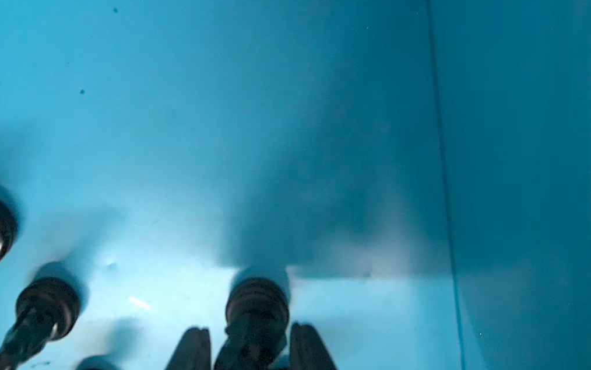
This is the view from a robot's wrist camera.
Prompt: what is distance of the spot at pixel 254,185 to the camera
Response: 10.5 cm

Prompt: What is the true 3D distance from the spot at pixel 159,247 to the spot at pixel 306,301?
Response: 4.4 cm

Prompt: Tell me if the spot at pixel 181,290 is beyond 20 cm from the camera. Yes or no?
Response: no

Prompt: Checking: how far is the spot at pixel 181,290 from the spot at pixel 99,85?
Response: 5.9 cm

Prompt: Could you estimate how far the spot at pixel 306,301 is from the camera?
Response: 11.8 cm

